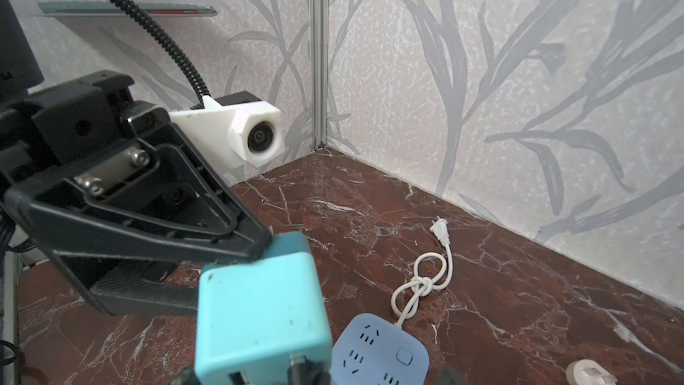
Prompt: With two side-by-side cameras at this spot, which would have the bigger pixel offset between views: the blue power strip near column 380, row 369 or the plug near column 259, row 312?
a: the plug
b: the blue power strip
Response: a

Prompt: If the blue power strip near column 380, row 369 and the plug near column 259, row 312 swapped places, which one would move leftward in the picture, the plug near column 259, row 312 or the blue power strip near column 380, row 369?
a: the blue power strip
b: the plug
Response: a

Prompt: If a flash went off at the camera, which object would its light reach last, the blue power strip near column 380, row 369 or the plug near column 259, row 312?
a: the blue power strip
b: the plug
Response: a

Prompt: If someone said the plug near column 259, row 312 is to the right of the blue power strip near column 380, row 369 in this photo, would they be wrong?
a: yes
b: no
Response: a

